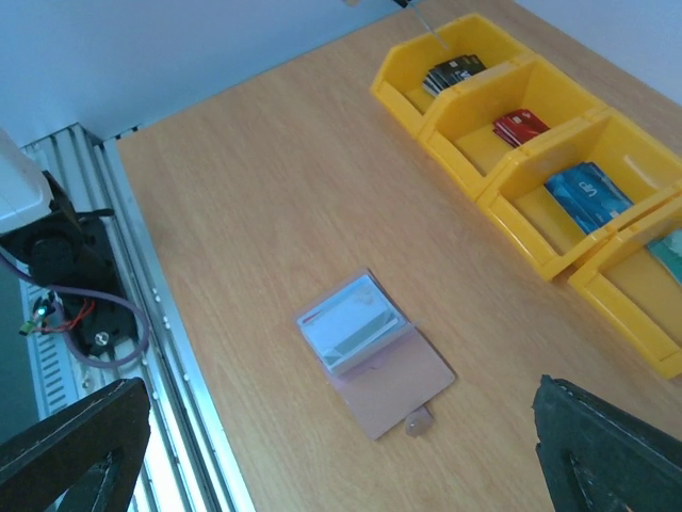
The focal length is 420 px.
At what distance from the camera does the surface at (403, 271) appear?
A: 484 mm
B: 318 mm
A
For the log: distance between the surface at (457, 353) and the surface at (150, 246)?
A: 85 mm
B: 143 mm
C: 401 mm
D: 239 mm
C
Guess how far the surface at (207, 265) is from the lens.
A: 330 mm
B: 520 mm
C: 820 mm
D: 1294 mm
B
